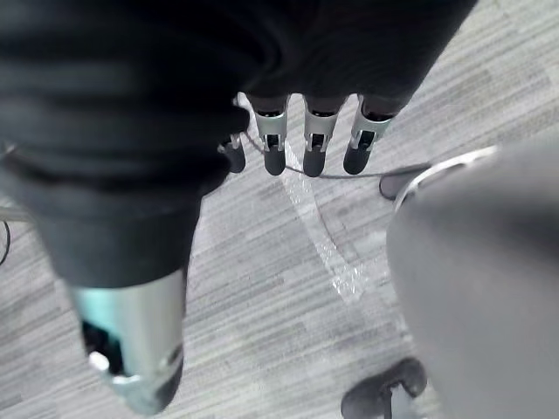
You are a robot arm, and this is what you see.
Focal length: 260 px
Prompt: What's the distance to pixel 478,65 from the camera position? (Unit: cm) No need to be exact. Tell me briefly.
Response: It's 51 cm away.

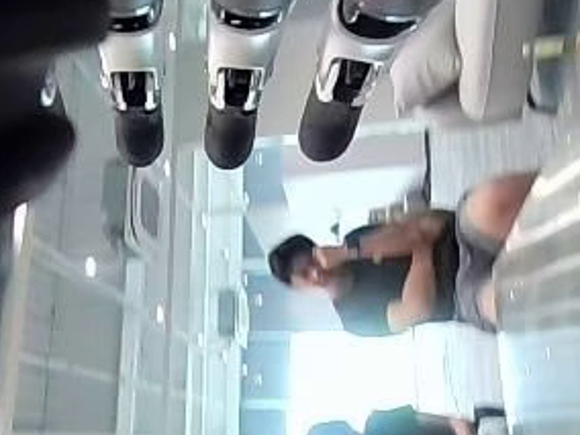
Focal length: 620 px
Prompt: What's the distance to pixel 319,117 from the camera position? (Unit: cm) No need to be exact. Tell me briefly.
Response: It's 18 cm away.

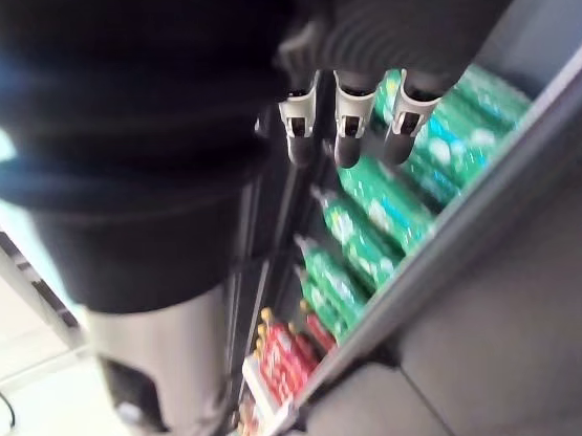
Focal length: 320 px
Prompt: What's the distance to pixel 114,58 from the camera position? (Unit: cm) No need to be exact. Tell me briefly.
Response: It's 4 cm away.

